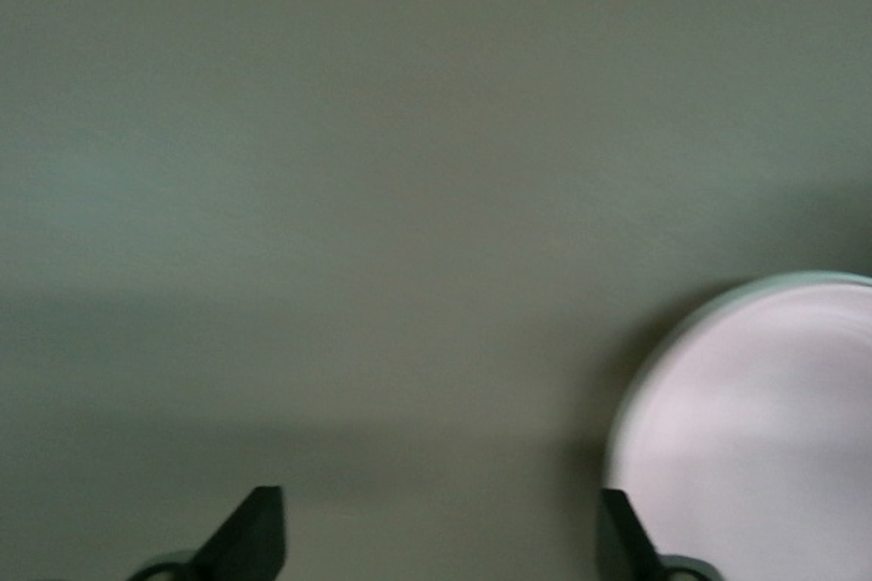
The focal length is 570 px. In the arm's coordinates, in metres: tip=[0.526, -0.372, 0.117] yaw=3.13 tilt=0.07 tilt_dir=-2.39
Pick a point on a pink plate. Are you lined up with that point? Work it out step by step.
Pink plate: pixel (775, 450)
Where the gripper would land: (443, 426)
Error right in the image: about 0.161 m
Error up in the image: about -0.014 m
Image right, in the arm's axes = (cos(yaw), sin(yaw)) = (cos(3.13), sin(3.13)) = (-1.000, 0.012)
Image up, in the arm's axes = (-sin(yaw), cos(yaw)) = (-0.012, -1.000)
Move = error right * image right + error up * image up = 0.161 * (-1.000, 0.012) + (-0.014) * (-0.012, -1.000) = (-0.161, 0.016) m
Goal = tip + move = (0.526, -0.372) + (-0.161, 0.016) = (0.365, -0.356) m
Length of the move = sqrt((-0.161)^2 + 0.016^2) = 0.162 m
Lined up (within 0.02 m)? 0.162 >= 0.02, so no
